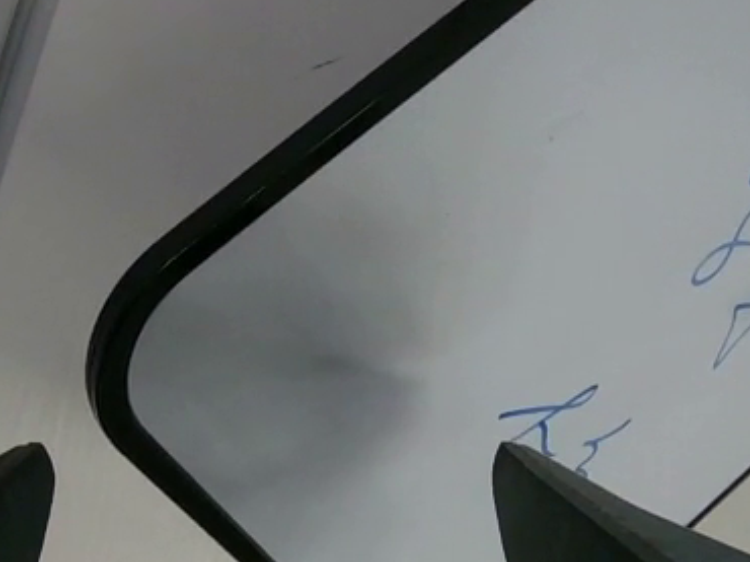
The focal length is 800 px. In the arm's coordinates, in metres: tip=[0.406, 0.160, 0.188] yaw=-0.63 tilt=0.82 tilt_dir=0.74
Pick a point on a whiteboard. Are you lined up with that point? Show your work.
Whiteboard: pixel (623, 244)
Spot straight below the gripper: (263, 454)
Gap right in the picture ≈ 0.090 m
Gap up in the picture ≈ 0.043 m
Picture right, in the arm's axes = (cos(yaw), sin(yaw)) = (cos(-0.63), sin(-0.63)) = (0.808, -0.589)
Picture up, in the arm's axes = (-sin(yaw), cos(yaw)) = (0.589, 0.808)
Move = gap right * picture right + gap up * picture up = 0.090 * (0.808, -0.589) + 0.043 * (0.589, 0.808) = (0.098, -0.018) m
Target = tip + move = (0.406, 0.160) + (0.098, -0.018) = (0.504, 0.142) m
Distance to move = sqrt(0.098^2 + (-0.018)^2) = 0.100 m
Lined up (within 0.02 m)? 0.100 >= 0.02, so no
